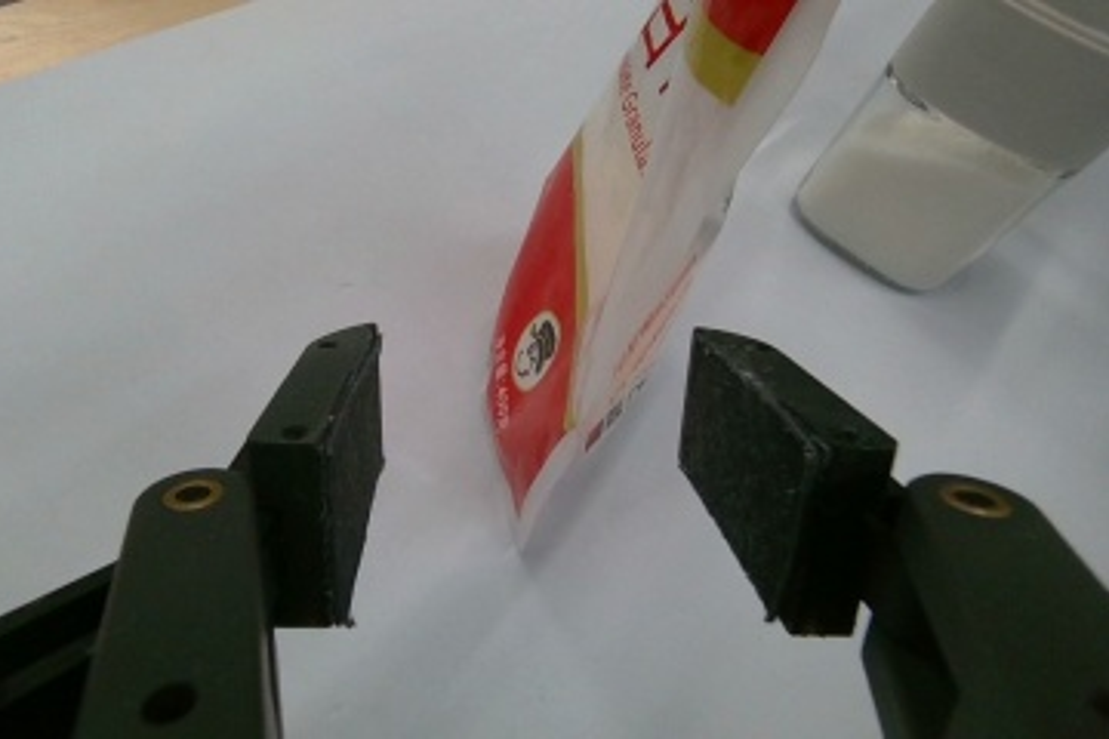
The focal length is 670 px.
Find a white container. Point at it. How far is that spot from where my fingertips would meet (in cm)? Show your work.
Where the fingertips would meet: at (528, 407), depth ≈ 11.2 cm
White container: at (987, 115), depth ≈ 21.4 cm
Forward = object depth - fingertip depth = 21.4 - 11.2 = 10.2 cm
Right of the fingertips ≈ 15.8 cm
Down from the fingertips ≈ -8.9 cm
Distance = √(forward² + right² + down²) = √(10.2² + 15.8² + (-8.9)²) = 20.8 cm
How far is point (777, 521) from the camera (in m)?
0.079
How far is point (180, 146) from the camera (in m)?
0.251
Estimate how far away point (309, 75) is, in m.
0.289
